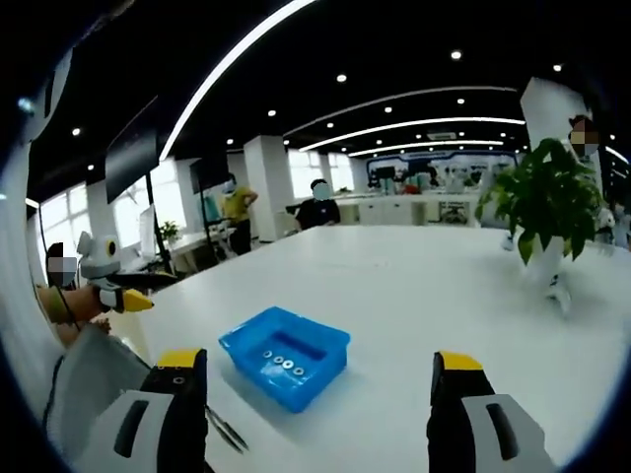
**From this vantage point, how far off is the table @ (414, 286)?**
0.45 m.

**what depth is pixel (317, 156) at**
5.42 m.

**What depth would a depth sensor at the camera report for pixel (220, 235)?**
2.08 m.

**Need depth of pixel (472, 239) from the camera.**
0.66 m.

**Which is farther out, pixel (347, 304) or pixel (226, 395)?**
Pixel (347, 304).

